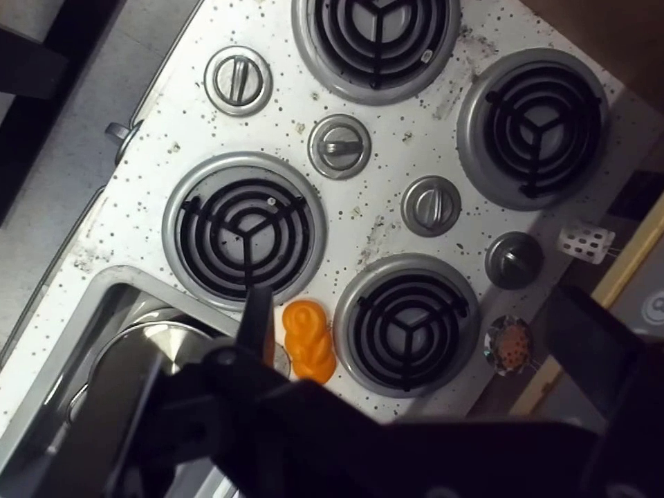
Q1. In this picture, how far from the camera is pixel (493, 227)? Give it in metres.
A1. 0.448 metres

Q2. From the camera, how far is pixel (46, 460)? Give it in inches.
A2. 18.3 inches

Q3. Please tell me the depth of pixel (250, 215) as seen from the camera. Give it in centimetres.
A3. 40.9 centimetres

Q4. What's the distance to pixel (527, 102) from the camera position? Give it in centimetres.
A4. 41.3 centimetres

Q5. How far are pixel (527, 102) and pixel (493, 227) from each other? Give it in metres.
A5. 0.107 metres

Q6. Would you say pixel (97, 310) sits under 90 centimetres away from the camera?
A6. Yes

